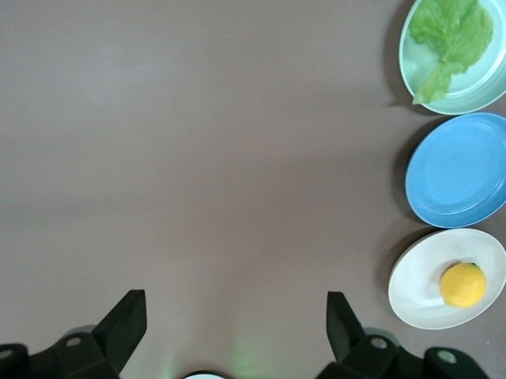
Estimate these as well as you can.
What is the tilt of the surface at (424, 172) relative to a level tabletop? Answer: 9°
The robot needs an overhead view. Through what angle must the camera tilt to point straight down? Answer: 20°
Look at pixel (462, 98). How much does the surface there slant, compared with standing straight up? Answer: 68°
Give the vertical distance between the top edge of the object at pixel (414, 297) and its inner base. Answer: 0.5 in
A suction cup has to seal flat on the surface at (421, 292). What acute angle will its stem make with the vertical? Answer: 1°
